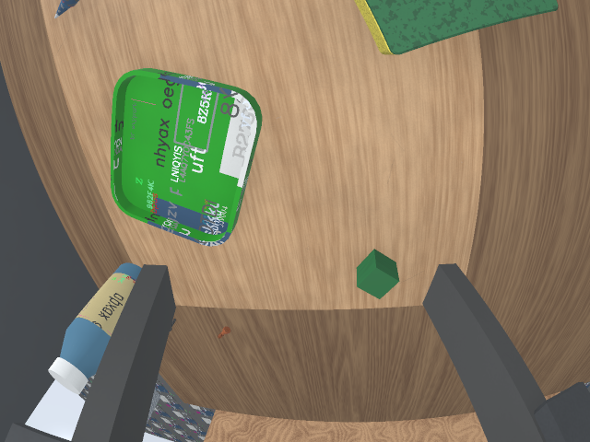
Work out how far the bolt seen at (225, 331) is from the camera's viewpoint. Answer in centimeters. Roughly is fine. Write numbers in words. Twenty-seven centimetres
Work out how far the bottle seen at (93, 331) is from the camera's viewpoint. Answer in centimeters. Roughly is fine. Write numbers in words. Eighteen centimetres
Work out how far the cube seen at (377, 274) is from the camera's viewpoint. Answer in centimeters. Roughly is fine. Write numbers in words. Nineteen centimetres
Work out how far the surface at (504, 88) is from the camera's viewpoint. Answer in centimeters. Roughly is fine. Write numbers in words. Fourteen centimetres
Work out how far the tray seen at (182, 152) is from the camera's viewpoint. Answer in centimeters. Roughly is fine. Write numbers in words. Eighteen centimetres
